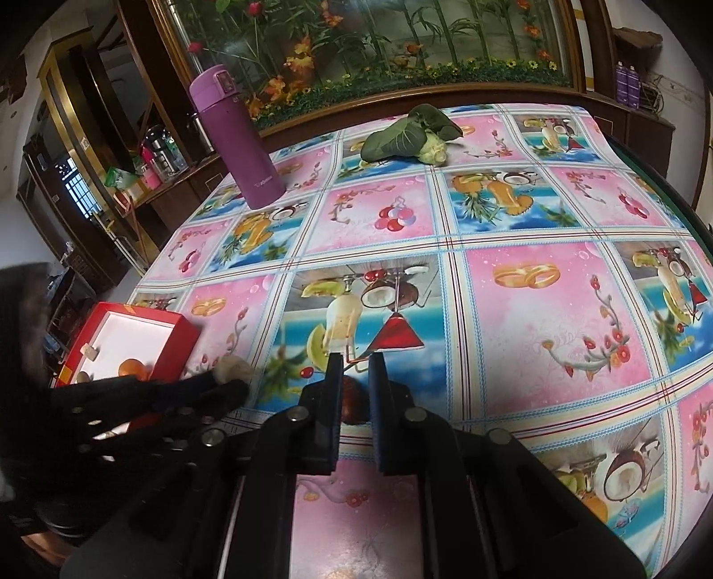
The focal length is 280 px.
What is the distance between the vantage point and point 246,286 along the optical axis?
0.255 metres

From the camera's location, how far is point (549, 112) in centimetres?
29.2

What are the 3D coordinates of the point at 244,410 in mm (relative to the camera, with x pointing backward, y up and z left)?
(-164, -80, 74)

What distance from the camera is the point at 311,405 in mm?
85

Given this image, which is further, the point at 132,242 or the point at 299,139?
the point at 132,242

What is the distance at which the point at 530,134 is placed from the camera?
30.0cm

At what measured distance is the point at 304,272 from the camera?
0.240 metres

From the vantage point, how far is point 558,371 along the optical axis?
0.393 feet

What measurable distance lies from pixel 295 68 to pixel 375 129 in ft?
2.923

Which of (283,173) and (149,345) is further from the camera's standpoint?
(283,173)

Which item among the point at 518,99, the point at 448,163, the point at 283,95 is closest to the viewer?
the point at 448,163

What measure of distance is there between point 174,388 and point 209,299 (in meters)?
0.155

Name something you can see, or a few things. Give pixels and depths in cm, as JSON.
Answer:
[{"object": "leafy green vegetable", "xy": [410, 134], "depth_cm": 30.0}, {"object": "purple flask", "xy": [236, 143], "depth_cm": 30.4}, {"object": "red date", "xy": [354, 401], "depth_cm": 14.8}]

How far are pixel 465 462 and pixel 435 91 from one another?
1.202 metres

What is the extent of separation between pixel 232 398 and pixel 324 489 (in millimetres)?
73

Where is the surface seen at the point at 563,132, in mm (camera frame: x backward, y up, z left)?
(-278, 254, -331)

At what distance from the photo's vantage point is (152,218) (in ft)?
5.269

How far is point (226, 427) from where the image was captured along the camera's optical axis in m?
0.159
